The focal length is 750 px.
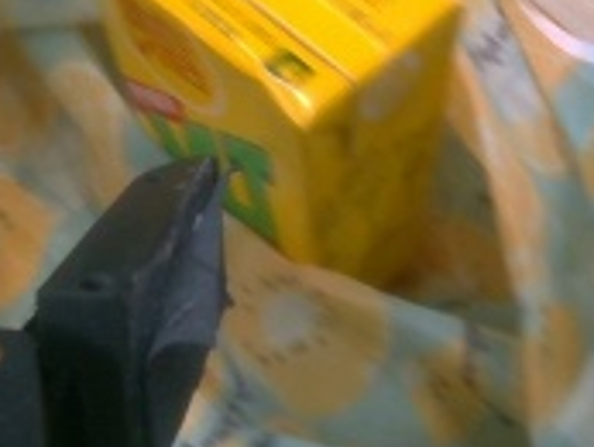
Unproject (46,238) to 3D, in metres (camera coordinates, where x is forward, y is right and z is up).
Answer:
(0.225, -0.072, -0.004)

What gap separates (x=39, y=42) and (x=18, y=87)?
0.063 ft

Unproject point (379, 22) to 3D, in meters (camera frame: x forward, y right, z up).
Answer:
(0.127, 0.014, 0.035)

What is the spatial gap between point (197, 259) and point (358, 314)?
73 millimetres

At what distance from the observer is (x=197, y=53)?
132mm

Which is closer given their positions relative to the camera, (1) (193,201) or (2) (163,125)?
(1) (193,201)

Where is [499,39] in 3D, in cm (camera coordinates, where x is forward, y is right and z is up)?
(17.5, 4.9, 4.5)

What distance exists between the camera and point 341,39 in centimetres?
12.5

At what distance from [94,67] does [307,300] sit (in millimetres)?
94

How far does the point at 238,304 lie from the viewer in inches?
6.42

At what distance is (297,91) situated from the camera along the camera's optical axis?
0.395 ft

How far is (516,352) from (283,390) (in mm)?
51

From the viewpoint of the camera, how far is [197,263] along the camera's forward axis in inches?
3.46

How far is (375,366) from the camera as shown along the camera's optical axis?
159 millimetres

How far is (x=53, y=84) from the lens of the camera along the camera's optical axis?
0.702 ft

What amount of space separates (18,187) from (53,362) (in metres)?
0.174

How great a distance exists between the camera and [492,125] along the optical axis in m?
0.167

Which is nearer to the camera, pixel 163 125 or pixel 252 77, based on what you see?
pixel 252 77

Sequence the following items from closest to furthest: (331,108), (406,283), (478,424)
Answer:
(331,108) < (478,424) < (406,283)

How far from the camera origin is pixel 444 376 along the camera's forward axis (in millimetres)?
156

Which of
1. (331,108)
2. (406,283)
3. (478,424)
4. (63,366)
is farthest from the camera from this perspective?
(406,283)

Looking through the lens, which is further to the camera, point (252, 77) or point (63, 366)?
point (252, 77)
